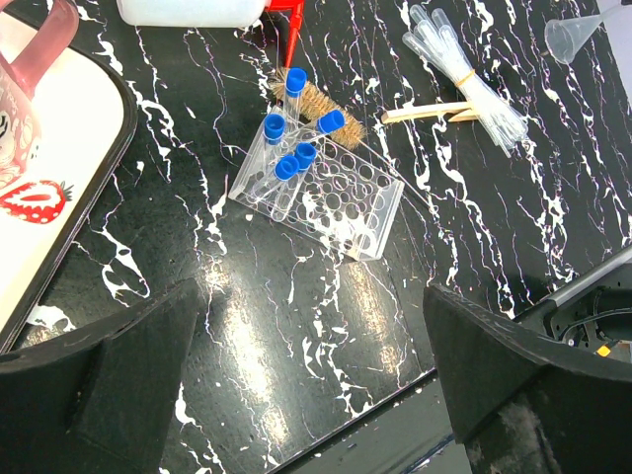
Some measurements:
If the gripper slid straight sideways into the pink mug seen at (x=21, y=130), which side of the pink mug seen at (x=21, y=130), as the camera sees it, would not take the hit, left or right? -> left
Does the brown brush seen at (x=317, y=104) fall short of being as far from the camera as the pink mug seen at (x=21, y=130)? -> no
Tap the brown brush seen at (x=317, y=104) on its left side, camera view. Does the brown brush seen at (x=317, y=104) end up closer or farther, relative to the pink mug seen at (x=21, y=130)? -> farther
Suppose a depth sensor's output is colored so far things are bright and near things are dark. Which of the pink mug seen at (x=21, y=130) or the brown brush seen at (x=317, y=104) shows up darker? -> the pink mug
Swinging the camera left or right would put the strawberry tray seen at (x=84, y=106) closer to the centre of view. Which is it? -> left
